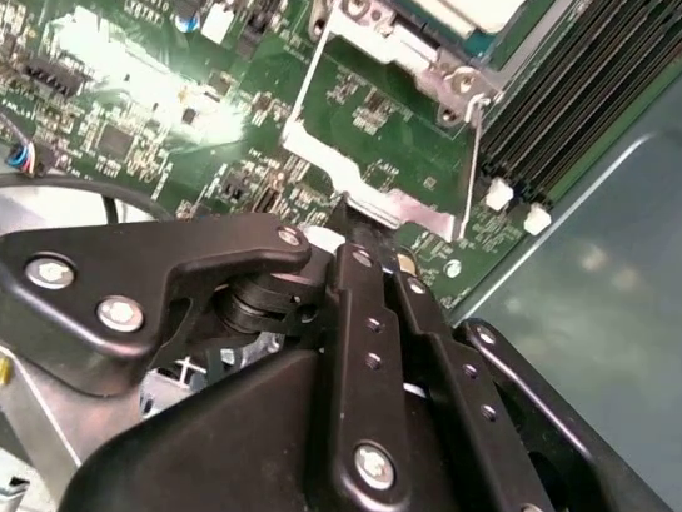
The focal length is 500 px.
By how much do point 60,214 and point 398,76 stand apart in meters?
0.153

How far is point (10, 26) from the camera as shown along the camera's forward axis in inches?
6.21

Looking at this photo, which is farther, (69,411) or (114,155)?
(114,155)

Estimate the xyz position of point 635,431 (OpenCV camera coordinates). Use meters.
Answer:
(0.089, 0.053, 0.153)

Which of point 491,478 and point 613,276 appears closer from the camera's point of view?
point 491,478

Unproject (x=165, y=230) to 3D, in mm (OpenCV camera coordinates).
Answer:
(-33, -5, 93)

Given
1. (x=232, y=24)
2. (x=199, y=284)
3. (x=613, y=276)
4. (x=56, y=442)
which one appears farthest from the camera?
(x=613, y=276)

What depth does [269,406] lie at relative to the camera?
7.2cm

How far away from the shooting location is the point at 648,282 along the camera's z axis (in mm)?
161

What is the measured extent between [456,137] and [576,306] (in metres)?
0.076

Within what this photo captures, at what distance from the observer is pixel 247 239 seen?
0.105 metres

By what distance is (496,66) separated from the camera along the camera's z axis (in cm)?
17.6

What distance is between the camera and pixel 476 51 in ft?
0.554

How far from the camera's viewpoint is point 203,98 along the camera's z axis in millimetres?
175

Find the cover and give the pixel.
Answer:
(414, 213)

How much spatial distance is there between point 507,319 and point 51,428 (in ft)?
0.590

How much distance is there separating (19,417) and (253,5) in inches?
5.40

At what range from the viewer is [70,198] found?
0.206m
